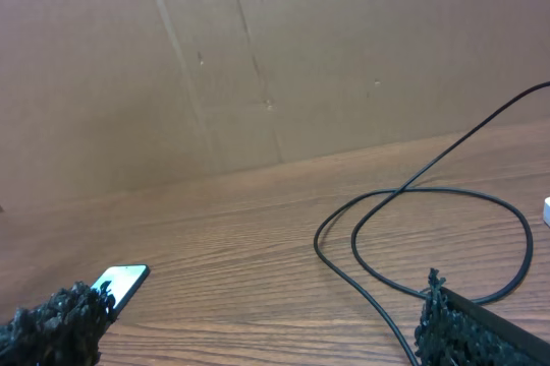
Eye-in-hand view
Say whether the phone located at [122, 282] is less than 21 cm from the pincer tips. Answer in JSON.
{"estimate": false}

